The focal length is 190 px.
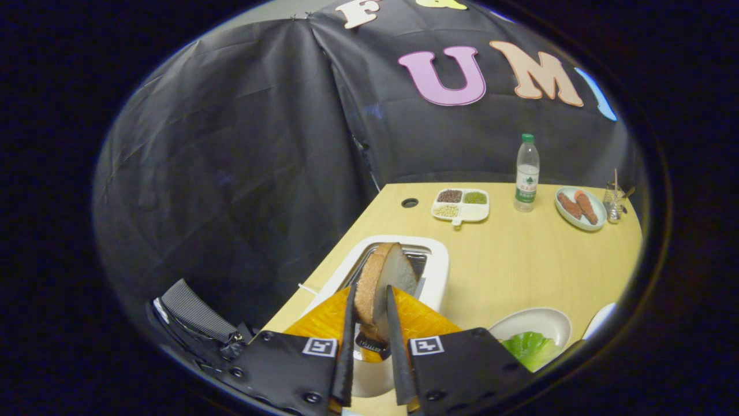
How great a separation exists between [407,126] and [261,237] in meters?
0.753

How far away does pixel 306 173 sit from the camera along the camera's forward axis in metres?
0.683

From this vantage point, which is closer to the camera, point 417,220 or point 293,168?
point 417,220

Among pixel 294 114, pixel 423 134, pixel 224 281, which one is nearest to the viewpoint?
pixel 224 281

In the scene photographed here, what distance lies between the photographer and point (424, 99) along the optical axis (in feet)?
1.976

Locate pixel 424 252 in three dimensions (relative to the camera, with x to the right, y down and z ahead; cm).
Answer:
(5.4, 4.6, 19.6)

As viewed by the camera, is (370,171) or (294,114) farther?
(370,171)

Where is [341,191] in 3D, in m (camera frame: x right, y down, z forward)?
(-0.139, -0.116, 0.784)

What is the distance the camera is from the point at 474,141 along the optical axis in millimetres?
628

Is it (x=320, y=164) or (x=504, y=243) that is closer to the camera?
(x=504, y=243)

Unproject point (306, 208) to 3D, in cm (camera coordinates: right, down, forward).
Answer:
(-26.7, -3.3, 70.8)

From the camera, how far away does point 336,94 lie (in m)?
0.647

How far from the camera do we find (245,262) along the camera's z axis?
1.726 feet

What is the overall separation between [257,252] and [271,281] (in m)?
0.147

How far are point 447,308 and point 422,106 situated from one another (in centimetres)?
77.5

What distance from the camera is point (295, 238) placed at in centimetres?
68.8

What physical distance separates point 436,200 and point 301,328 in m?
0.547

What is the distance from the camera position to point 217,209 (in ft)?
1.411

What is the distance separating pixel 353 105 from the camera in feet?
2.298

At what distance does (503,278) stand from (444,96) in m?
0.727

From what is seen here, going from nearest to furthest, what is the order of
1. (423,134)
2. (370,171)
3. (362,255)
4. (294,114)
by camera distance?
(362,255), (294,114), (423,134), (370,171)

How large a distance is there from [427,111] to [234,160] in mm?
732

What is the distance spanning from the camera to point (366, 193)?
89.7 cm
